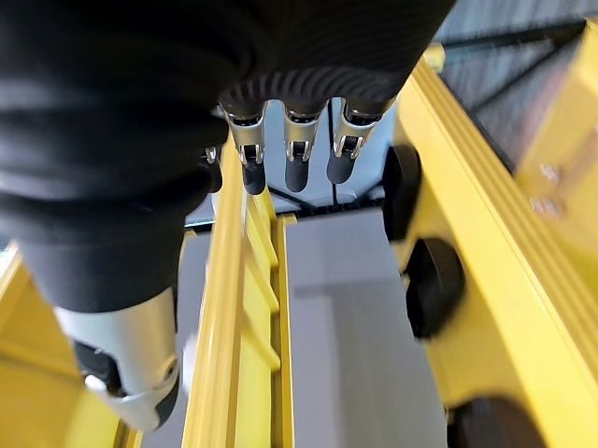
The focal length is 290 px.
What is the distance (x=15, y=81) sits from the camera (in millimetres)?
41

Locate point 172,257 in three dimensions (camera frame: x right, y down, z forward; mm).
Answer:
(-25, 4, 65)

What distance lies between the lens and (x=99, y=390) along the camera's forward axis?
0.08 m

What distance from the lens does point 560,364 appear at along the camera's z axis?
166 millimetres

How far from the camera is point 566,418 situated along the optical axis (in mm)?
164

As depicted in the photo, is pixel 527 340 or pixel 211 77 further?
pixel 527 340

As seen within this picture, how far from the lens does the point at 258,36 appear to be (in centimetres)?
5.5

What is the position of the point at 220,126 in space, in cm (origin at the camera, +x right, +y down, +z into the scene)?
(-1.4, -2.4, 6.3)

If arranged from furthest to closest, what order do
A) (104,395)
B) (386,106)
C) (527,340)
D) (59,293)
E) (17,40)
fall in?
(527,340)
(386,106)
(104,395)
(59,293)
(17,40)

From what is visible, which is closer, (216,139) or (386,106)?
(216,139)

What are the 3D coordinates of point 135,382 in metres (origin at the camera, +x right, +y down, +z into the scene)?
(-0.040, 0.038, 0.079)

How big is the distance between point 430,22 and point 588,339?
0.616 ft

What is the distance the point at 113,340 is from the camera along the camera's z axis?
0.222ft

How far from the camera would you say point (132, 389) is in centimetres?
8.0

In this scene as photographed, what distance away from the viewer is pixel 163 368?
0.08 metres

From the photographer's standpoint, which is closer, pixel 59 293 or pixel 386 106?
pixel 59 293

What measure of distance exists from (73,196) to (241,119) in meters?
0.09

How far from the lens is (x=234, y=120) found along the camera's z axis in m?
0.13

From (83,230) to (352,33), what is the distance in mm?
67

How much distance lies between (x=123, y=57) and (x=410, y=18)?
0.197 ft

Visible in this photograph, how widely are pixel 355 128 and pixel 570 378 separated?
0.588 feet

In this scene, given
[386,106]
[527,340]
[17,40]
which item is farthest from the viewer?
[527,340]
